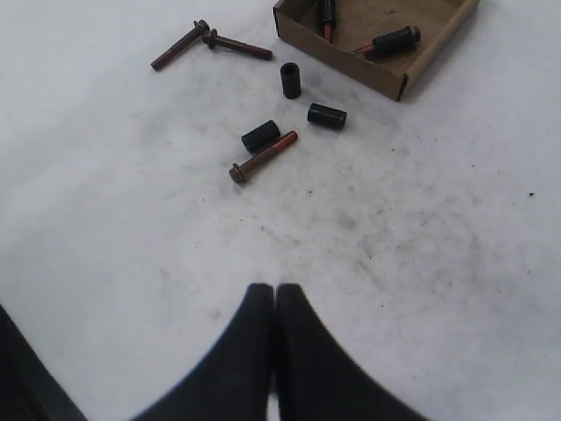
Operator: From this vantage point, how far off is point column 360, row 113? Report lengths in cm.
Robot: 42.4 centimeters.
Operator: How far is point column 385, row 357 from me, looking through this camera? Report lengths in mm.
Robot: 343 millimeters.
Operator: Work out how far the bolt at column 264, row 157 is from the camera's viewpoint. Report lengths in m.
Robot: 0.408 meters.
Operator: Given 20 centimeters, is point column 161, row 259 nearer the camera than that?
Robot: No.
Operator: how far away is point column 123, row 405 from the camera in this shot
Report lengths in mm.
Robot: 350 millimeters.
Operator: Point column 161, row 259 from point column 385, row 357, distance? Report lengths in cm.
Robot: 20.0 centimeters.
